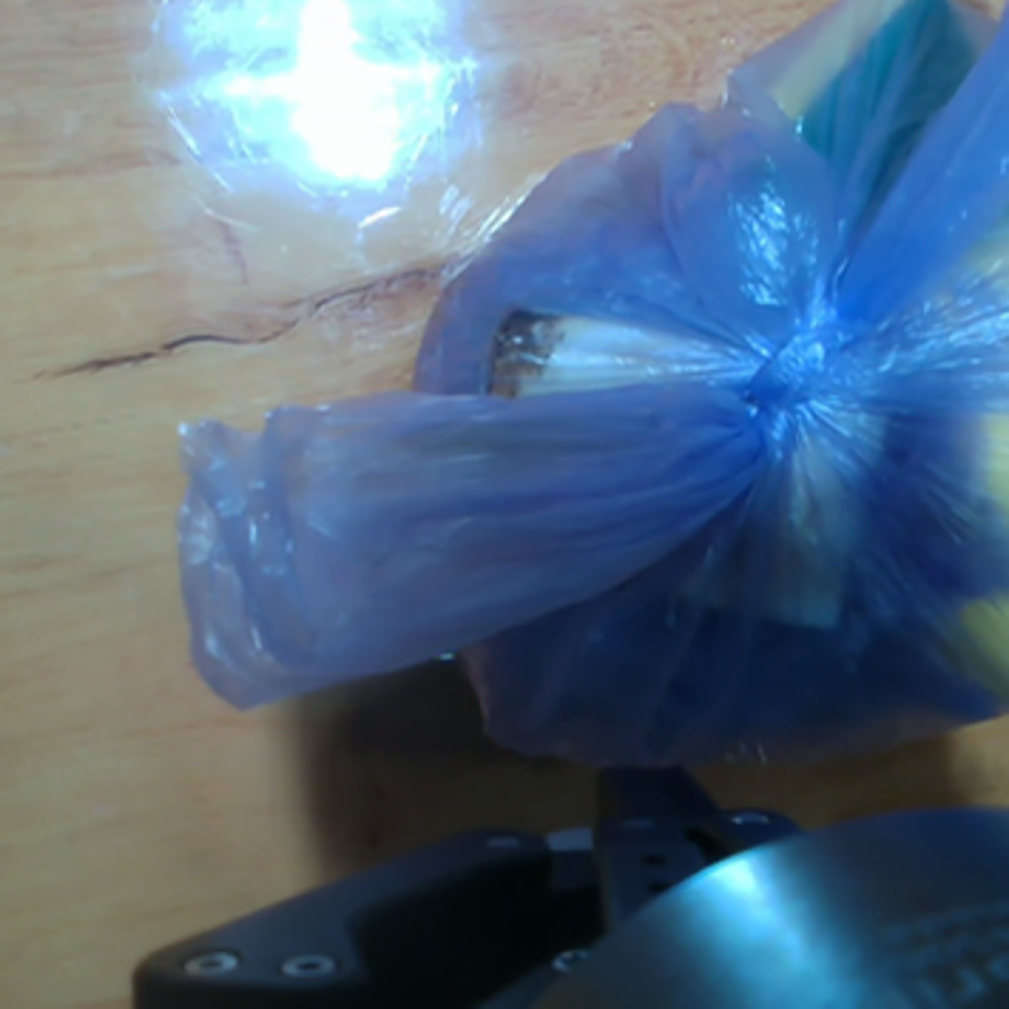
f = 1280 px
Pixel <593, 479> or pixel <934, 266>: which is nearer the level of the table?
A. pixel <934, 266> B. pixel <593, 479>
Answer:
A.
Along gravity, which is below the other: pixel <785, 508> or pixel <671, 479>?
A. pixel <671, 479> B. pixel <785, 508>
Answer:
B.
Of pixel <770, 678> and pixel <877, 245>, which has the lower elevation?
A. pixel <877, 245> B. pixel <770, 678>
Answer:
B.
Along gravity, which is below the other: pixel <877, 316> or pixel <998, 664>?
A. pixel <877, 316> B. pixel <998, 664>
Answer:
B.
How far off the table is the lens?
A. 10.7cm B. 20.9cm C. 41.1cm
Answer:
C.
